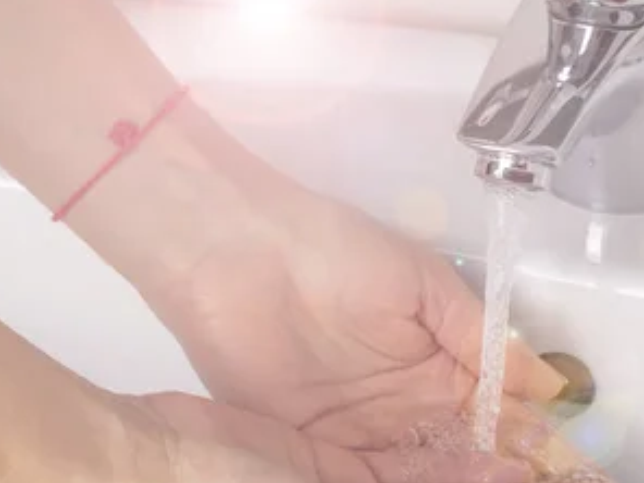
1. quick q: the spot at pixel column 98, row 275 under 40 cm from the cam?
Nope.
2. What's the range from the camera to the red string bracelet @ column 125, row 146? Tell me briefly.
Estimated at 69.9 cm.
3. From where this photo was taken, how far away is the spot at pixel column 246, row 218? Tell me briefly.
Maybe 69.2 cm.
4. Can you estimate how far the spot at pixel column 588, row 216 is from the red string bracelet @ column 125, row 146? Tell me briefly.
Roughly 14.1 cm in a straight line.
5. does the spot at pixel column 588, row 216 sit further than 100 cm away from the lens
Nope.
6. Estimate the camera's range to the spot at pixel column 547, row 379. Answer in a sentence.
I'd estimate 66.3 cm.
